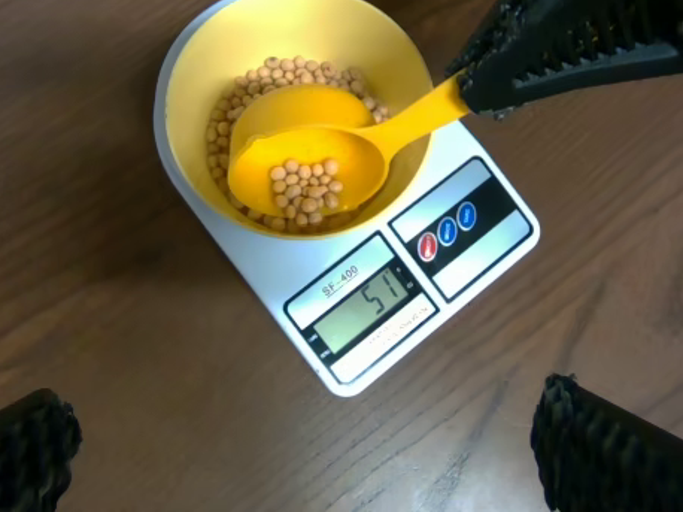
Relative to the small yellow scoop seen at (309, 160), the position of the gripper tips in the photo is lower.
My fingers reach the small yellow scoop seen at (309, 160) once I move 0 inches to the right, 1 inch up and 5 inches forward.
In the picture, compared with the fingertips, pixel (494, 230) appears higher.
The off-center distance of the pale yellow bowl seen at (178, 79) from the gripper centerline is 2 inches to the left.
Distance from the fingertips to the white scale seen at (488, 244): 8 inches.
